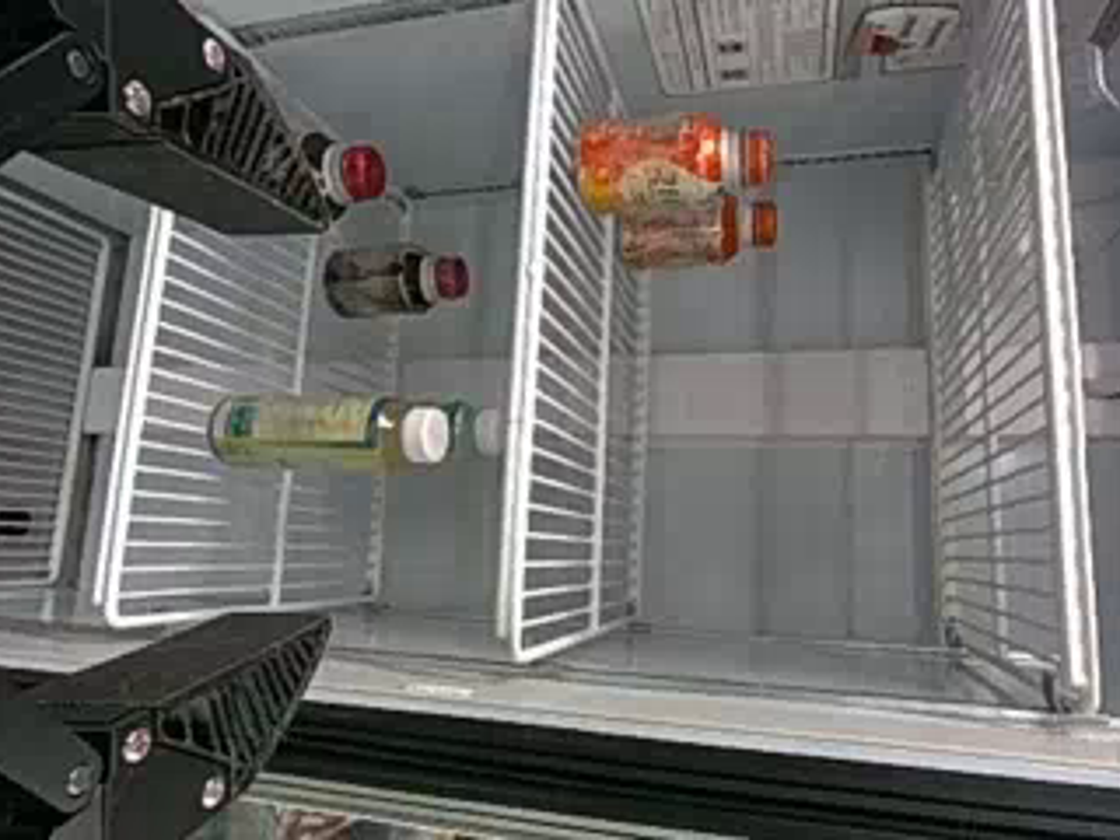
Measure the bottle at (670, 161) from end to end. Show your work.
Real size ≈ 13.1 cm
Edges: (577, 169), (773, 154)
Apparent size = √((773 − 577)² + (169 − 154)²) = 197 px
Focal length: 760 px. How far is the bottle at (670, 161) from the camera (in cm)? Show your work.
Distance = focal length × real size ÷ apparent size = 760 × 13.1 ÷ 197 = 50.5 cm
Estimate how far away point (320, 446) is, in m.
0.548
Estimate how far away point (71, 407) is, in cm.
91.8
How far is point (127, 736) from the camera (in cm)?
11.1
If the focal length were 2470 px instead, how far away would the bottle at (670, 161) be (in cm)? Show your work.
Distance = focal length × real size ÷ apparent size = 2470 × 13.1 ÷ 197 = 164.2 cm
